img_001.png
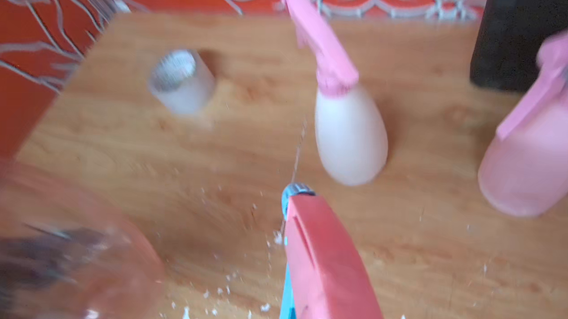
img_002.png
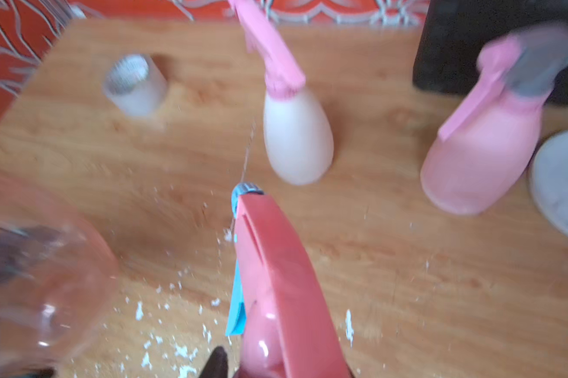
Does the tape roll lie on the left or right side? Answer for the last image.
left
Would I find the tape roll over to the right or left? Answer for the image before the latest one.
left
